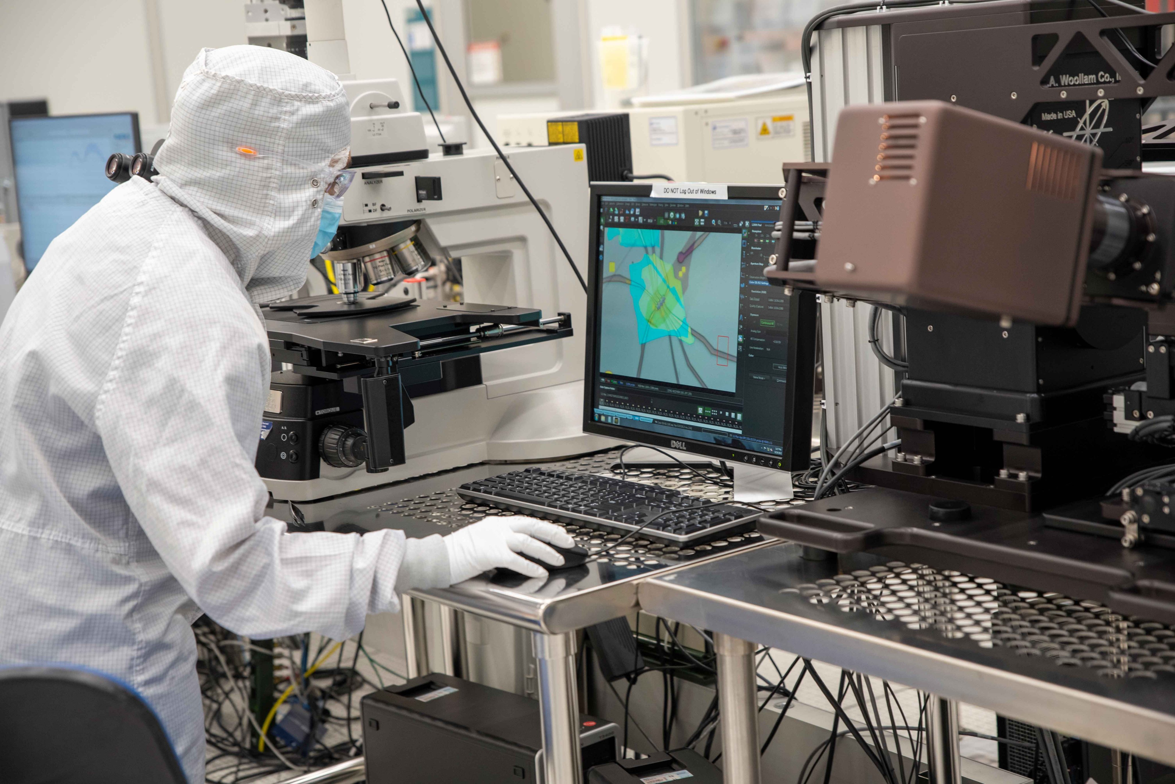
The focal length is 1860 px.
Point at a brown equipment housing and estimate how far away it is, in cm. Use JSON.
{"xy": [958, 212], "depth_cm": 189.4}
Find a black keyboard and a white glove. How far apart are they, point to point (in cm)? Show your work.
Black keyboard: pixel (608, 503), depth ≈ 257.9 cm
White glove: pixel (504, 547), depth ≈ 234.6 cm
Offset in the image plane ≈ 13.9 cm
Depth offset = 257.9 - 234.6 = 23.3 cm
Straight-line distance = √(offset in the image plane² + depth offset²) = √(13.9² + 23.3²) = 27.1 cm
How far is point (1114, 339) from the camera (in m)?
2.26
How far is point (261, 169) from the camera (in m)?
2.31
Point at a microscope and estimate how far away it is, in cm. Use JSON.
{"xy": [439, 348], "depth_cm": 281.3}
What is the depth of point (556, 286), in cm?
318.1
